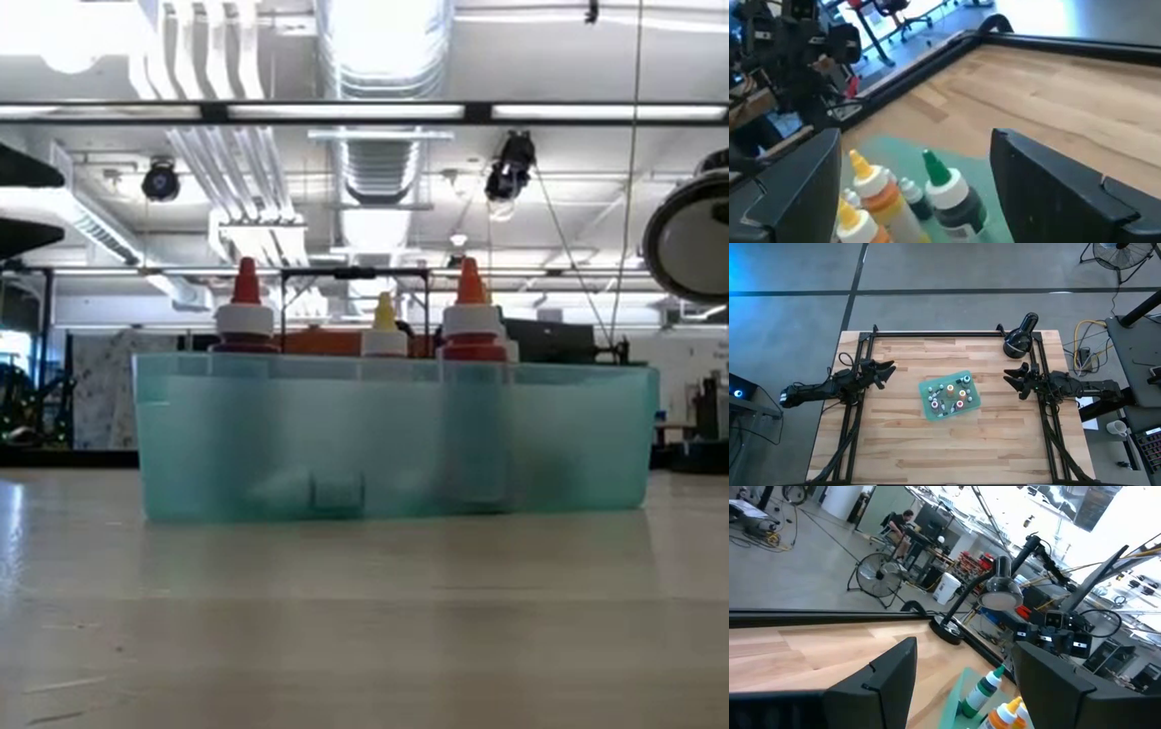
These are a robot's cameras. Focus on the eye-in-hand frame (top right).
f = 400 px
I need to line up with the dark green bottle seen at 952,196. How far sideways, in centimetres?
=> 3 centimetres right
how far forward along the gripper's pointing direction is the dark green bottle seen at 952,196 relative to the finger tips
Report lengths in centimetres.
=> 13 centimetres
